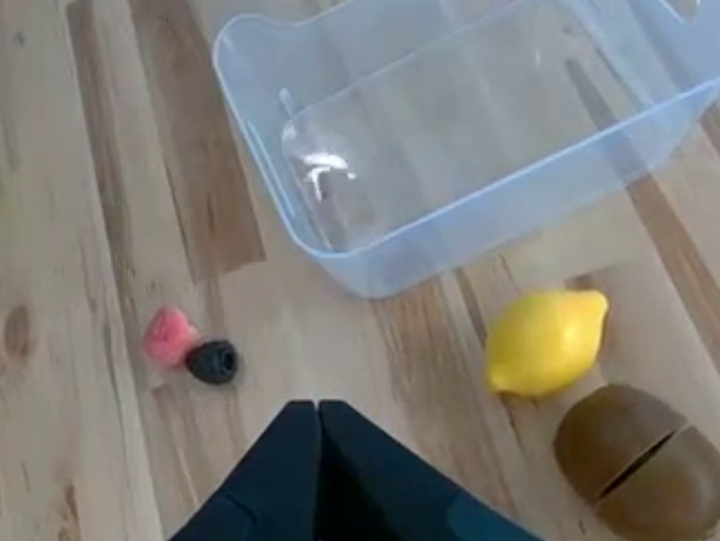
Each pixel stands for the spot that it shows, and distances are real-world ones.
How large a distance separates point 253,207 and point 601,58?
0.198 m

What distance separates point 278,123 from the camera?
1.363 feet

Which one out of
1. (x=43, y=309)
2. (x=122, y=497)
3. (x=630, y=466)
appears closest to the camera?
(x=630, y=466)

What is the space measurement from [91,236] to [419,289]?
194 mm

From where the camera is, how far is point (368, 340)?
1.195 feet

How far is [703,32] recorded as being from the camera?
361 millimetres

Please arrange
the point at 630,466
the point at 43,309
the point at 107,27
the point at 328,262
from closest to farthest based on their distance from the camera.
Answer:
the point at 630,466
the point at 328,262
the point at 43,309
the point at 107,27

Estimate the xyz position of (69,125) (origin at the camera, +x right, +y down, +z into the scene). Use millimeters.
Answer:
(-185, -93, 441)

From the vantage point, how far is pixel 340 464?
0.275 feet

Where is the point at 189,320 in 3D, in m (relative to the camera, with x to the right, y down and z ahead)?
(-0.090, 0.026, 0.370)

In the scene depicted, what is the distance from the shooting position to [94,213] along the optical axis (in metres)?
0.414

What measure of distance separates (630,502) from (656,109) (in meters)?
0.151

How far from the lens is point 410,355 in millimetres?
358

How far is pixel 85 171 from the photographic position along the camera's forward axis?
0.426 metres

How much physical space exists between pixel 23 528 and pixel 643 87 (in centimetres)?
39.6

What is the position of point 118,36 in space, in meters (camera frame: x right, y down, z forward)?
(-0.159, -0.154, 0.461)

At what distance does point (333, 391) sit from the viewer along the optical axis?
1.174 ft

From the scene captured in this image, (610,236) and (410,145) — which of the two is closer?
(610,236)

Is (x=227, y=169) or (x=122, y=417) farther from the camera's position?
(x=227, y=169)

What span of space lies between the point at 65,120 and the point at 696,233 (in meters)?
0.362

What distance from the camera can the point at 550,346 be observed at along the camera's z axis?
31.6 cm

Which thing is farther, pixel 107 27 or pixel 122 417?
pixel 107 27

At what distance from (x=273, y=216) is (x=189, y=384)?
0.337 ft
